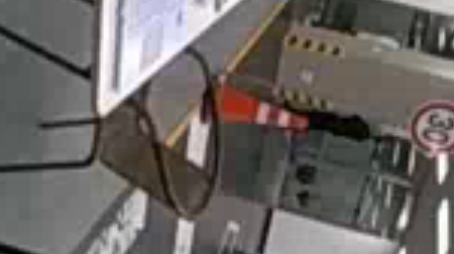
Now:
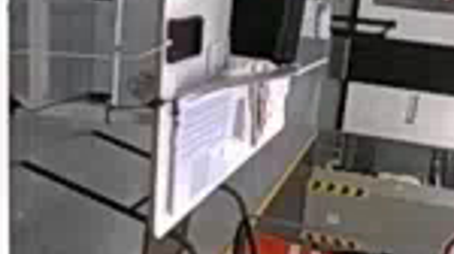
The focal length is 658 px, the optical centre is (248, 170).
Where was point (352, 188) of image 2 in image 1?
[329, 47]
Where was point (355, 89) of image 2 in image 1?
out of view
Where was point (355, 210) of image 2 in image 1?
[329, 69]
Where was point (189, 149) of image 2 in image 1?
[138, 20]
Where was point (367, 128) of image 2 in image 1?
out of view
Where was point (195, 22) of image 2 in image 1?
out of view
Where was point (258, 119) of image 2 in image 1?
out of view
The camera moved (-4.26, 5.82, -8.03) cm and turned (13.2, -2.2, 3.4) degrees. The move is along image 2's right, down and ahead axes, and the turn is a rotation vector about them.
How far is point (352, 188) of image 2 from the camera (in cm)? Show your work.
In image 1: (329, 47)
Lens distortion: small
With the camera's turn undone = (329, 47) rotated by (-13.2, 2.2, -3.4) degrees = (350, 194)
Shift in y = 194 - 188 = 6 px, too small to triangulate
Estimated depth: about 851.4 cm
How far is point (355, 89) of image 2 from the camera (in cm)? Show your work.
In image 1: out of view, so can't triangulate
Estimated depth: about 920.7 cm
